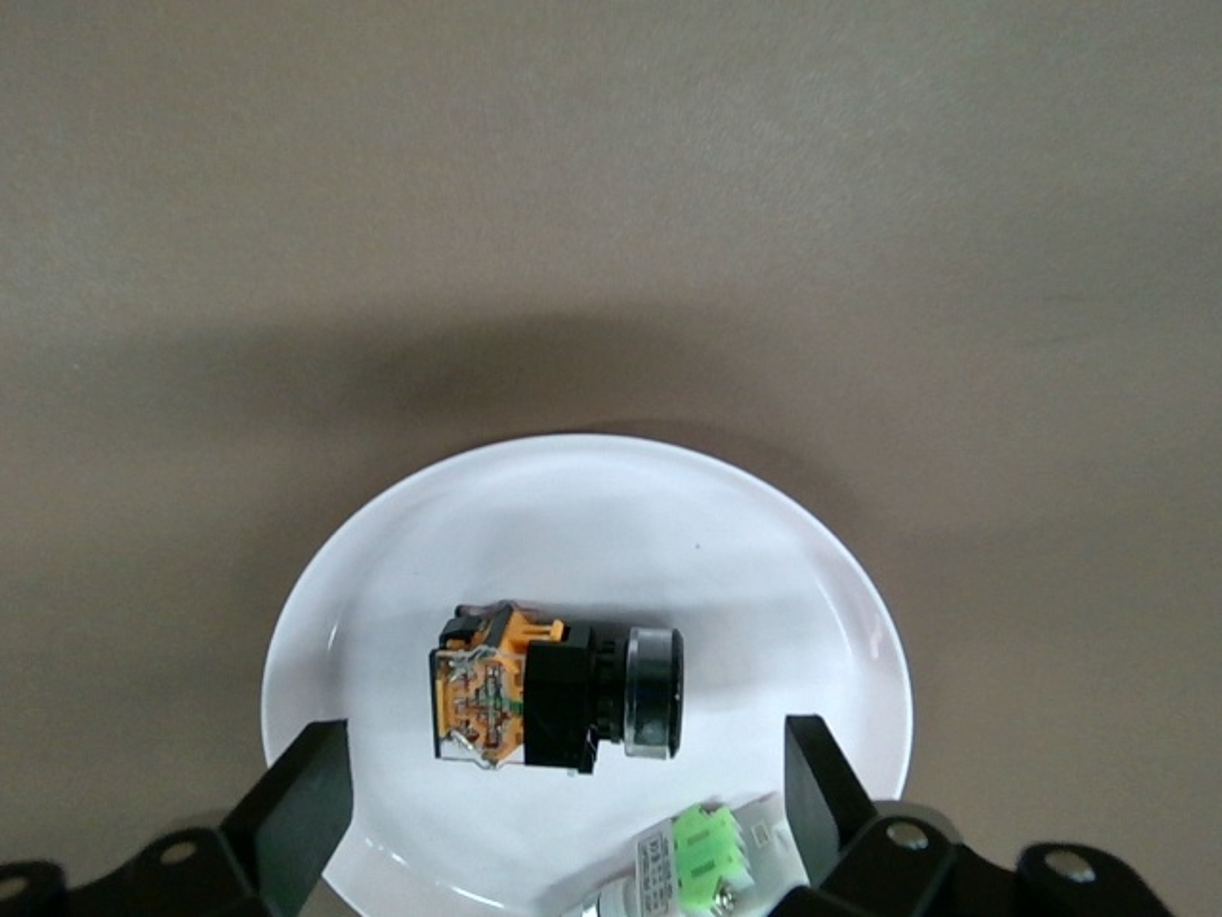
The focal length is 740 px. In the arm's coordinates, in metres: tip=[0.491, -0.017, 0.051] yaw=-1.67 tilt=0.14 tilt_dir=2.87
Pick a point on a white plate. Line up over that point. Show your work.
White plate: pixel (583, 526)
Where the gripper would land: (575, 658)
Gap right in the picture ≈ 0.001 m
Gap up in the picture ≈ 0.028 m
Picture right, in the arm's axes = (cos(yaw), sin(yaw)) = (cos(-1.67), sin(-1.67)) = (-0.099, -0.995)
Picture up, in the arm's axes = (-sin(yaw), cos(yaw)) = (0.995, -0.099)
Move = gap right * picture right + gap up * picture up = 0.001 * (-0.099, -0.995) + 0.028 * (0.995, -0.099) = (0.028, -0.004) m
Target = tip + move = (0.491, -0.017) + (0.028, -0.004) = (0.519, -0.021) m
Distance to move = sqrt(0.028^2 + (-0.004)^2) = 0.028 m
Lined up to begin with (within 0.02 m)? 0.028 >= 0.02, so no
